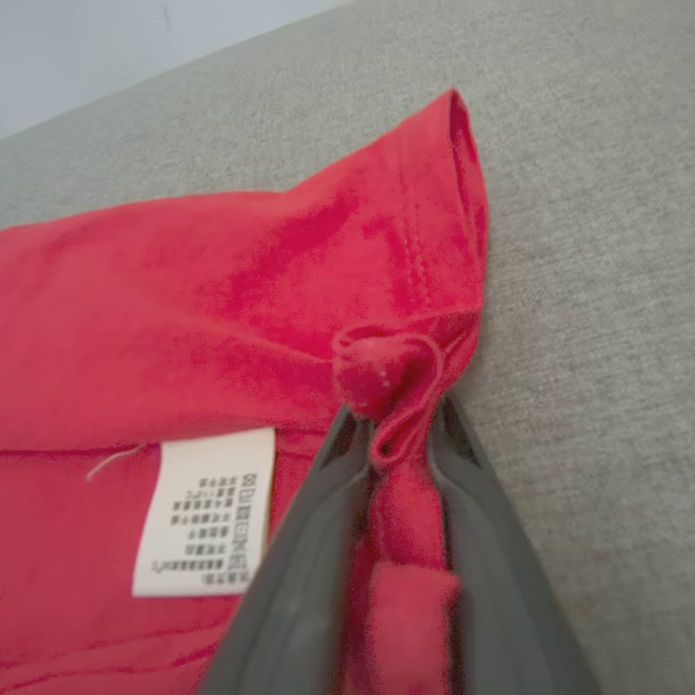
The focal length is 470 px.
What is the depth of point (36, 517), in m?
0.10
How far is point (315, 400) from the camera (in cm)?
10.2
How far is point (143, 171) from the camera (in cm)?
18.5
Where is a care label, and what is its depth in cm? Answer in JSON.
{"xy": [205, 529], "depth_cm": 9.5}
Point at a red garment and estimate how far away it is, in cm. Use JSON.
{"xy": [114, 329], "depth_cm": 11.7}
